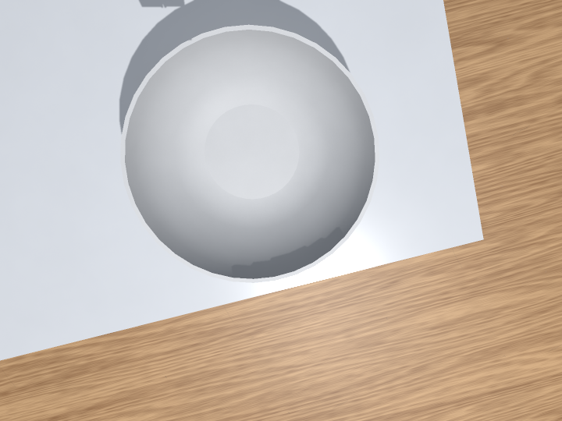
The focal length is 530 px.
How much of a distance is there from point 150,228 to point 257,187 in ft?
0.30

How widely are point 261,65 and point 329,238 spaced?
0.14 m

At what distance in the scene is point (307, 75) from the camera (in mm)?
380

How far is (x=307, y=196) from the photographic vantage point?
1.361ft

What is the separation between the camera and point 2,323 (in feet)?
1.44

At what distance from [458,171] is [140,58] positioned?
262 millimetres

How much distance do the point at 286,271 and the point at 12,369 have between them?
257 millimetres

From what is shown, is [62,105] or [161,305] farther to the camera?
[161,305]

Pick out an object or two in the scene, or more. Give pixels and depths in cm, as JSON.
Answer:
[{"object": "bowl", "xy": [250, 153], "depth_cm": 41.2}]

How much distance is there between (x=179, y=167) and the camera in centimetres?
40.5

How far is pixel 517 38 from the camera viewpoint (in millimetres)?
409

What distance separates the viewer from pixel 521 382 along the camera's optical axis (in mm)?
473

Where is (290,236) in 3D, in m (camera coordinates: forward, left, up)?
(0.408, -0.007, -0.020)

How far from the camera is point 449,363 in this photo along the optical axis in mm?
466

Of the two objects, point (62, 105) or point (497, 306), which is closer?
point (62, 105)

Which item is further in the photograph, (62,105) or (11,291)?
(11,291)

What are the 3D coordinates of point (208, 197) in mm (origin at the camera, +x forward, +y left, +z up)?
(416, 56, 10)

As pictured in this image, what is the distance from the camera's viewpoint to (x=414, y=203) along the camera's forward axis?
431mm
